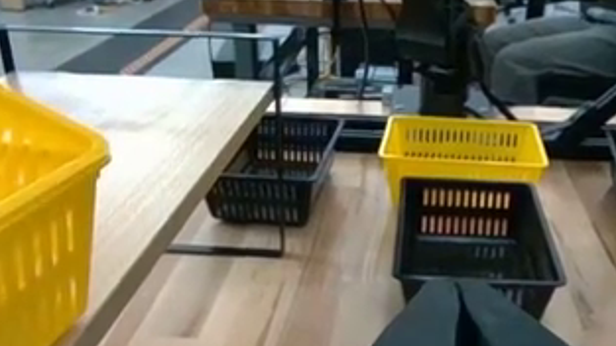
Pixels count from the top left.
Could you check which is nearer to the camera, the spot at (160,319) or the spot at (16,262)?
1. the spot at (16,262) 2. the spot at (160,319)
Answer:
1
Could you check which is nearer to the camera, the spot at (300,223) or the spot at (355,132)?
1. the spot at (300,223) 2. the spot at (355,132)
Answer:
1
Could you check which is nearer to the camera, the spot at (109,116) or the spot at (611,46)?
1. the spot at (109,116) 2. the spot at (611,46)
Answer:
1
From where this photo was taken, how far away is the spot at (569,329)?
1. 32.9 inches 2. 63.6 inches 3. 17.0 inches
Answer:
3
What's the as-the-crow-flies distance from the spot at (611,46) to the spot at (16,262)?
1. 135.4 inches 2. 76.2 inches
Answer:
2
